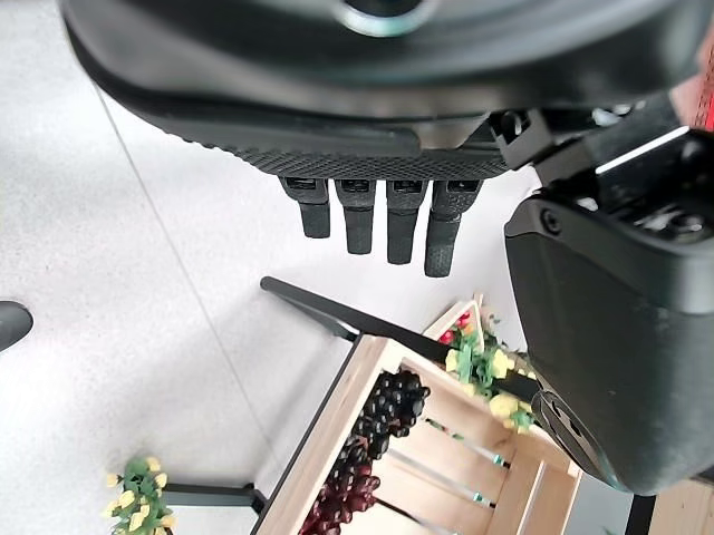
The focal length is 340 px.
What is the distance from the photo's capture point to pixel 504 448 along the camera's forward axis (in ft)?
1.931

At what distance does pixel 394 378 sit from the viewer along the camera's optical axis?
19.00 inches

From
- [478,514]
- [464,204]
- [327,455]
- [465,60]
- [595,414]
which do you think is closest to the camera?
[465,60]

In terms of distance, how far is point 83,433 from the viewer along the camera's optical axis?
538mm

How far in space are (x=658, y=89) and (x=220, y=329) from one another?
732 millimetres

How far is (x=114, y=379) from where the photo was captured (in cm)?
55.8

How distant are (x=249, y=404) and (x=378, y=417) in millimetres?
433

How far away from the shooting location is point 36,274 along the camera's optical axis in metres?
0.467

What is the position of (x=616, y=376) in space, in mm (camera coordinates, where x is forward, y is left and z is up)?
(61, -43, -17)

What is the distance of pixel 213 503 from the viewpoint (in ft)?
2.337

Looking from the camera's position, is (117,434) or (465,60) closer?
(465,60)

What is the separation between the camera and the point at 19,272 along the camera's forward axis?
0.453m

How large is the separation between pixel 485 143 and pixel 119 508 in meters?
0.730

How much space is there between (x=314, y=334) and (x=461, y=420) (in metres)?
0.447

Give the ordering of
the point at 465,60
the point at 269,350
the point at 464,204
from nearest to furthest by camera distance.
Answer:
1. the point at 465,60
2. the point at 464,204
3. the point at 269,350

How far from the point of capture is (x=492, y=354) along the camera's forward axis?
41.5 cm

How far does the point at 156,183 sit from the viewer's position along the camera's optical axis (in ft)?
1.799

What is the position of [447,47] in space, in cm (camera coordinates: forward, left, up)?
(4.2, -0.9, 2.9)

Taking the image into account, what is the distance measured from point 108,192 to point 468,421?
663 mm

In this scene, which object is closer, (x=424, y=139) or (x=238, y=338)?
(x=424, y=139)

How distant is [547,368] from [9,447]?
2.373 feet

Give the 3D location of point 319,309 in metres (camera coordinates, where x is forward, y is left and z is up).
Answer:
(0.619, 0.104, -0.052)
